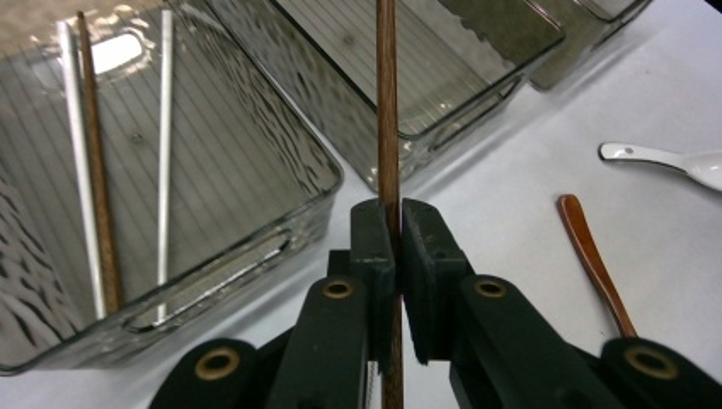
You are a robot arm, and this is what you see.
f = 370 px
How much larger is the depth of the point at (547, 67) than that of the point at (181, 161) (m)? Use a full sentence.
Relative to the point at (181, 161), the point at (547, 67) is further back by 0.059m.
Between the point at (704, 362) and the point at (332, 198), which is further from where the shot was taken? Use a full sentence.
Out of the point at (332, 198) and the point at (704, 362), the one further from the camera is the point at (704, 362).
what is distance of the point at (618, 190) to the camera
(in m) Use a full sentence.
Along the camera's viewing axis, the point at (618, 190) is 0.297m out.
